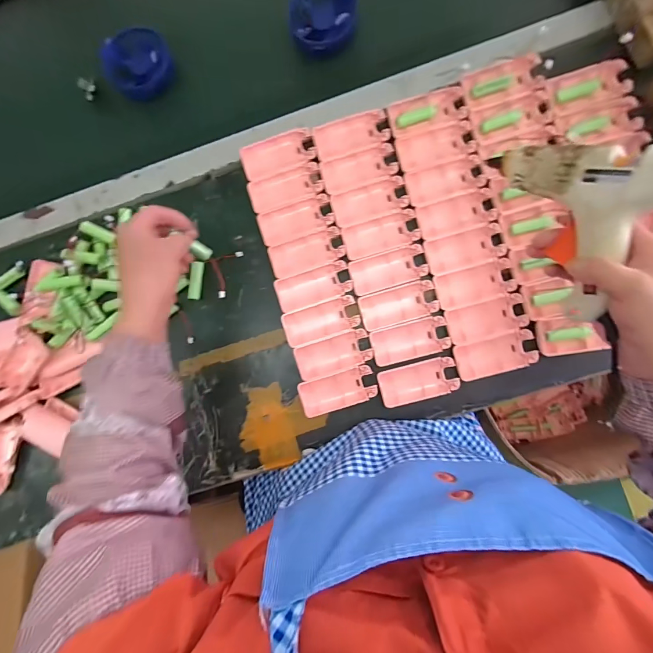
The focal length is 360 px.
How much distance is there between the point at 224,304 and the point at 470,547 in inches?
15.17

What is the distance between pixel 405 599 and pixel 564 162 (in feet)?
1.158

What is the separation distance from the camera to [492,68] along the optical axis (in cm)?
44.9

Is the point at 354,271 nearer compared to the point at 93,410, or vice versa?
the point at 93,410

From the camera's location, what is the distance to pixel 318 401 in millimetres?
448

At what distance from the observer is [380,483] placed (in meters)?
0.271

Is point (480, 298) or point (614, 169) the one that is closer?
point (614, 169)

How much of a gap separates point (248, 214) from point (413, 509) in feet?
1.321

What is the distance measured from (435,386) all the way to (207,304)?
314 mm

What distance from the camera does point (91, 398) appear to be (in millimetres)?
310

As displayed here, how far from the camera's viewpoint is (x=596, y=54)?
0.459 m

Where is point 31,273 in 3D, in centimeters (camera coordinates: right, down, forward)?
(-40.4, -7.2, 48.8)

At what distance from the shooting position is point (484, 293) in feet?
1.468

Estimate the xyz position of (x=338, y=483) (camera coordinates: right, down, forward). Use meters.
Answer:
(0.010, 0.128, 0.289)

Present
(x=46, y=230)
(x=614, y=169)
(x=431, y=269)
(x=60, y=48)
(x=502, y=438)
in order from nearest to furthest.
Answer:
(x=614, y=169), (x=431, y=269), (x=46, y=230), (x=502, y=438), (x=60, y=48)

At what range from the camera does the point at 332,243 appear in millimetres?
456

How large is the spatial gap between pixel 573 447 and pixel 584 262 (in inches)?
23.26

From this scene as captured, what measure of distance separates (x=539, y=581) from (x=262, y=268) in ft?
1.325

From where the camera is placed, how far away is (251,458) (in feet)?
1.520

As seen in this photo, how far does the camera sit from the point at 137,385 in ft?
1.038

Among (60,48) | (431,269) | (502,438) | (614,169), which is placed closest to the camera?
(614,169)

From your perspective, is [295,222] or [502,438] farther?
[502,438]

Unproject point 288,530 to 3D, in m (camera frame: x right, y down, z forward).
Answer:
(-0.027, 0.144, 0.251)
